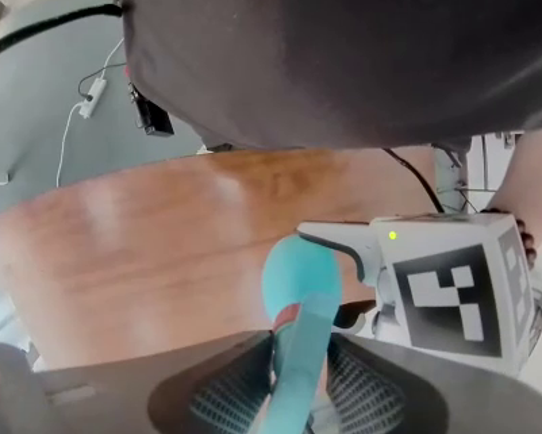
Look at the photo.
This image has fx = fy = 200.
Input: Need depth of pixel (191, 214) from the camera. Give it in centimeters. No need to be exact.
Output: 32 centimeters
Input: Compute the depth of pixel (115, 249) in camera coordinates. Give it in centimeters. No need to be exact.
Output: 29 centimeters
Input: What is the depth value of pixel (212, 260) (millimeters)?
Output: 333 millimeters
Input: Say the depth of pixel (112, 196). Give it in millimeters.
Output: 286 millimeters
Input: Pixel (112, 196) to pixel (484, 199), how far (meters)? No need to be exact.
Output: 2.11 meters
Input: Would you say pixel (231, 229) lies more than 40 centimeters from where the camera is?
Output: no
